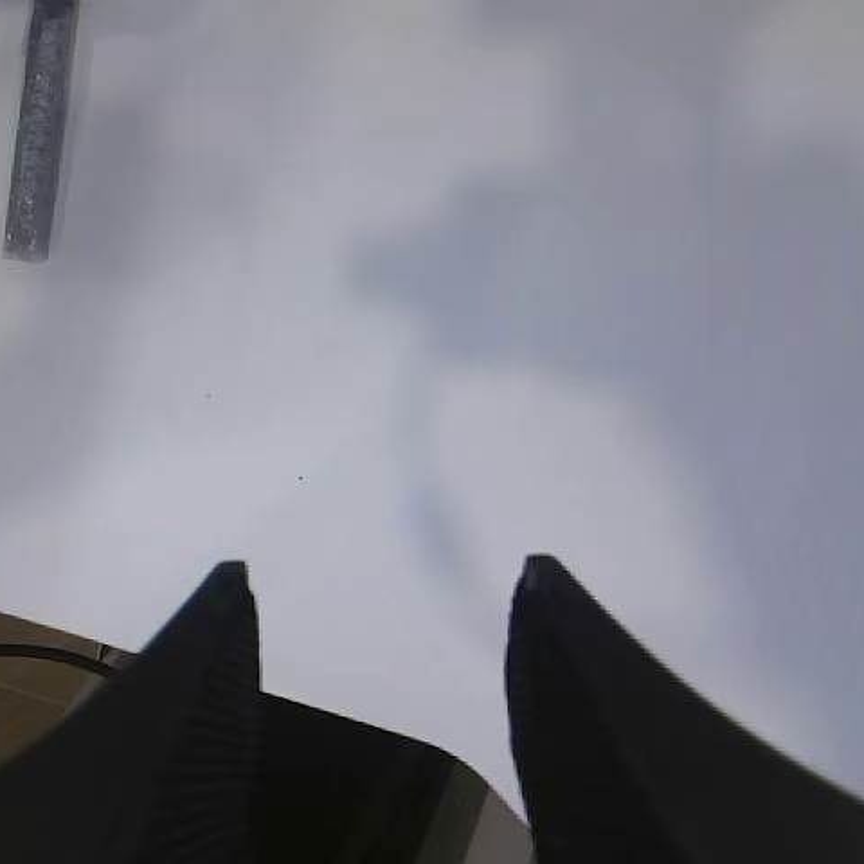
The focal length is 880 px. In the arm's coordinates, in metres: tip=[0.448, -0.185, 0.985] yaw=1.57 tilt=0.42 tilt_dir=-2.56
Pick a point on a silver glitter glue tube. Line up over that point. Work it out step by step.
Silver glitter glue tube: pixel (27, 170)
Spot straight below the gripper: (498, 423)
Error right in the image ≈ -0.185 m
Error up in the image ≈ 0.096 m
Image right, in the arm's axes = (cos(yaw), sin(yaw)) = (cos(1.57), sin(1.57)) = (0.001, 1.000)
Image up, in the arm's axes = (-sin(yaw), cos(yaw)) = (-1.000, 0.001)
Move = error right * image right + error up * image up = -0.185 * (0.001, 1.000) + 0.096 * (-1.000, 0.001) = (-0.096, -0.185) m
Goal = tip + move = (0.448, -0.185) + (-0.096, -0.185) = (0.352, -0.370) m
Distance to move = sqrt((-0.096)^2 + (-0.185)^2) = 0.208 m
Lined up to begin with (within 0.02 m)? 0.208 >= 0.02, so no
